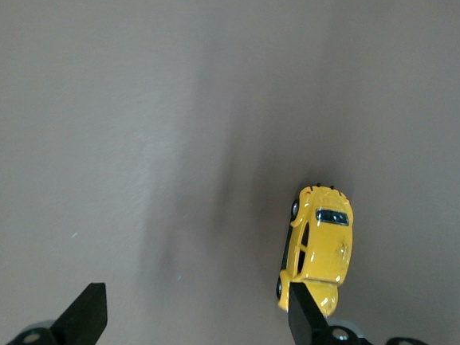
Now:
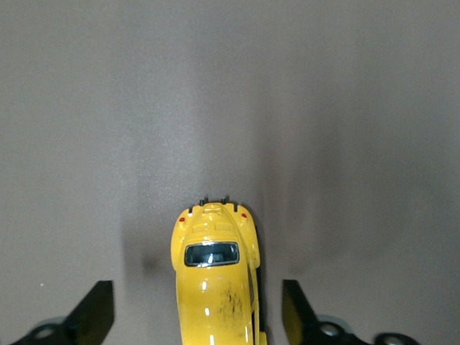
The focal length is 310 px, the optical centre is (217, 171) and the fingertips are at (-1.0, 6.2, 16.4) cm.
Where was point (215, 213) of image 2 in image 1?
[331, 193]
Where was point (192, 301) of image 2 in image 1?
[320, 242]
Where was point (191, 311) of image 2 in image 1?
[318, 248]
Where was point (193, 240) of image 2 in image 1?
[321, 206]
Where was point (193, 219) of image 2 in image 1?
[316, 193]
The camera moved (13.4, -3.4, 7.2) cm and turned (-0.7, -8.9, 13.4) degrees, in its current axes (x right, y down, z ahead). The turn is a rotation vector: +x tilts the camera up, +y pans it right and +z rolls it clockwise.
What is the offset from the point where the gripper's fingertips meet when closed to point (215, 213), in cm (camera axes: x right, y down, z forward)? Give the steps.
In image 1: (331, 193)
Lens distortion: small
Corrected for the turn = (331, 193) rotated by (0.7, 8.9, -13.4) degrees = (391, 156)
Disparity in x = 391 - 215 = 176 px
Pixels from centre = 391 - 217 = 174 px
Depth = (focal length * move right - pixels from centre * move ahead) / disparity = (310 * 13.4 - 174 * 7.2) / 176 = (4154 - 1252.8) / 176 = 2901.2 / 176 = 16.5 cm
Right of the camera = (x - centre x) * depth / focal length = (215 - 217) * 16.5 / 310 = -0.1 cm
Down from the camera = (y - centre y) * depth / focal length = (213 - 171) * 16.5 / 310 = 2.2 cm
Offset = (right, down, depth) - fingertips = (-0.1, 2.2, 16.5) - (-1.0, 6.2, 16.4) = (0.9, -4.0, 0.1) cm
Between the fingers? no
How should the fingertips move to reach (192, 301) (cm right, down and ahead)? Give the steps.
In image 1: (320, 242)
Lens distortion: small
Corrected for the turn = (320, 242) rotated by (0.7, 8.9, -13.4) degrees = (391, 210)
Disparity in x = 391 - 192 = 199 px
Pixels from centre = 391 - 217 = 174 px
Depth = (focal length * move right - pixels from centre * move ahead) / disparity = (310 * 13.4 - 174 * 7.2) / 199 = (4154 - 1252.8) / 199 = 2901.2 / 199 = 14.6 cm
Right of the camera = (x - centre x) * depth / focal length = (192 - 217) * 14.6 / 310 = -1.2 cm
Down from the camera = (y - centre y) * depth / focal length = (301 - 171) * 14.6 / 310 = 6.1 cm
Offset = (right, down, depth) - fingertips = (-1.2, 6.1, 14.6) - (-1.0, 6.2, 16.4) = (-0.2, -0.1, -1.8) cm
Between the fingers? yes
